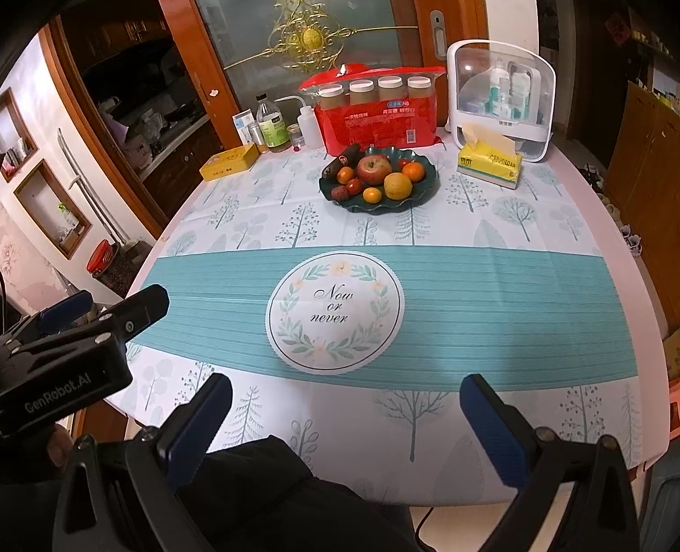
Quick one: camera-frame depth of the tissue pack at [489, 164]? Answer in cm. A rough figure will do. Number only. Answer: 46
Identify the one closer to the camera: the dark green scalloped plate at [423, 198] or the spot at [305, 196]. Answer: dark green scalloped plate at [423, 198]
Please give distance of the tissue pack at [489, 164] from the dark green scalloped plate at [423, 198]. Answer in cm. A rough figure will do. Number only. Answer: 17
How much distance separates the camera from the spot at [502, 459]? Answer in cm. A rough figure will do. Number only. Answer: 7
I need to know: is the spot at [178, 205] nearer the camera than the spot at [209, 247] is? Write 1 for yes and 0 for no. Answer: 0
